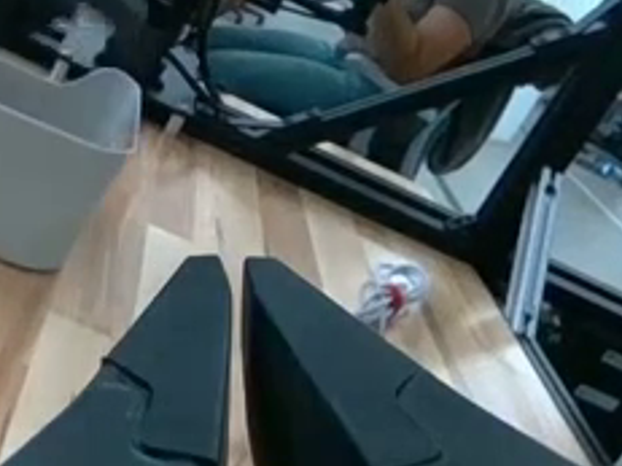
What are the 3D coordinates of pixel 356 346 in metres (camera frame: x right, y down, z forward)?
(0.004, 0.010, 0.083)

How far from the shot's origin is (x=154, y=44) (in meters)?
0.726

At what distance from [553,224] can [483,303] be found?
119 millimetres

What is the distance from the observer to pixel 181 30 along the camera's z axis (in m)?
0.731

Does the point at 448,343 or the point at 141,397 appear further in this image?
the point at 448,343

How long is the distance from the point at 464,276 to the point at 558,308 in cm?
11.7

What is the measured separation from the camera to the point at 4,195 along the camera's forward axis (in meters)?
0.425

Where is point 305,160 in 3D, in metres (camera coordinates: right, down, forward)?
(-0.007, -0.067, 0.796)

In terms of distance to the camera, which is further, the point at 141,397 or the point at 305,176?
the point at 305,176

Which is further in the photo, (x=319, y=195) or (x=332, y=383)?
(x=319, y=195)

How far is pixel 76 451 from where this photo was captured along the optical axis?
61mm

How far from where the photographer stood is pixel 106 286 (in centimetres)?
48.2

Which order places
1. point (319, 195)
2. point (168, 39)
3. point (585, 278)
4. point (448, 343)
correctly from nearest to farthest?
1. point (448, 343)
2. point (168, 39)
3. point (319, 195)
4. point (585, 278)

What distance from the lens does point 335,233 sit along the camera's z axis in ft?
2.424

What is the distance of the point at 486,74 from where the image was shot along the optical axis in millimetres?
774

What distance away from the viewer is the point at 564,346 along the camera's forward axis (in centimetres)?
88.0

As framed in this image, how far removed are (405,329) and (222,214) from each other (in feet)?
0.506

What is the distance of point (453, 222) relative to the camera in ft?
2.786

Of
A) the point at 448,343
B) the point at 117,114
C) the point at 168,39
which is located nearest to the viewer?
the point at 117,114

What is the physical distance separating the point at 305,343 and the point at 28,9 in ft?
1.402

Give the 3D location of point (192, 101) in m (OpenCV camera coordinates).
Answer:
(-0.105, -0.116, 0.755)

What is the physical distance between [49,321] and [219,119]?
36.9 centimetres

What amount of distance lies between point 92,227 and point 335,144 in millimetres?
366
